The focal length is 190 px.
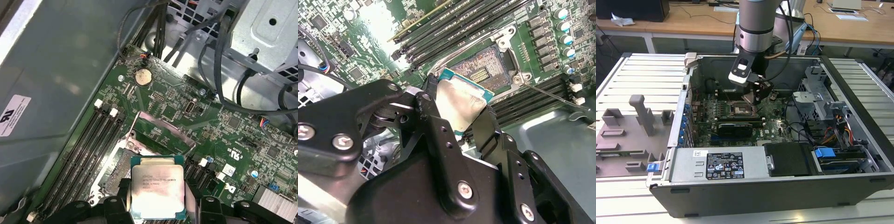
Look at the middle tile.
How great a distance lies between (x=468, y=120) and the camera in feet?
0.51

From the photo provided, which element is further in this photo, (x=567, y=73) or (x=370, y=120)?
(x=567, y=73)

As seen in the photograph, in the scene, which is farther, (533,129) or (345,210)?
(533,129)

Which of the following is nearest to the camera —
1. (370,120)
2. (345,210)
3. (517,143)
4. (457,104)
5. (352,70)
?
(345,210)

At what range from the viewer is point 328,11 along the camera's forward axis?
0.17 meters

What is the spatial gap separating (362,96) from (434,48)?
0.408ft

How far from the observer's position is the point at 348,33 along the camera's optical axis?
0.611 ft

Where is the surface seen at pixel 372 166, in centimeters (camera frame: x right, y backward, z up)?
(-11.5, -28.6, -8.6)

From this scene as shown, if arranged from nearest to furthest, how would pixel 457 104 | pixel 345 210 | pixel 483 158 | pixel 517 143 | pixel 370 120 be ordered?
pixel 345 210, pixel 370 120, pixel 483 158, pixel 457 104, pixel 517 143

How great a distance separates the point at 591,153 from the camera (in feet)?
0.58

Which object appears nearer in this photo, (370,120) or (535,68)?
(370,120)

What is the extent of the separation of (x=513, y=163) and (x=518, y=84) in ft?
0.47

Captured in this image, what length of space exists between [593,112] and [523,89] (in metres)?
0.08

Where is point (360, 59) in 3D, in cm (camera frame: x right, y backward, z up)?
(-9.4, -20.2, 5.7)

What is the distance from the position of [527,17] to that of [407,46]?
121 millimetres

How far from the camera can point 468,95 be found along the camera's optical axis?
141mm

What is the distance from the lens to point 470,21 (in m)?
0.18

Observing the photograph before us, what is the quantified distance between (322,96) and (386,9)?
150 millimetres

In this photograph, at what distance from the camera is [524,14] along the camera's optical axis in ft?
0.57

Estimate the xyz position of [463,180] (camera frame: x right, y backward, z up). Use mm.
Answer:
(6, -65, -24)

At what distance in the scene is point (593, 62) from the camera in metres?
0.20

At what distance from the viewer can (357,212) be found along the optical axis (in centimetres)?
4.9

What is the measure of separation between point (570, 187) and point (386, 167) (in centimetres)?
25.1
